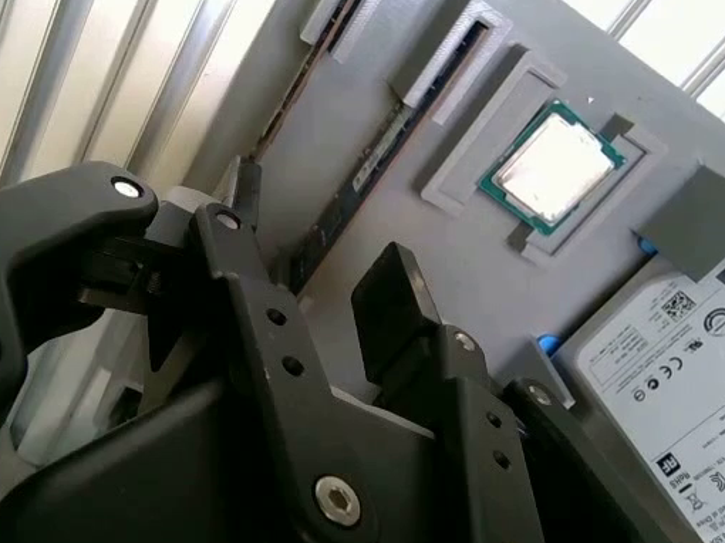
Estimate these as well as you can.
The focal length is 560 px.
- grip width for the processor chip at (557, 159): 36 millimetres
- the processor chip at (557, 159) camera depth: 190 millimetres
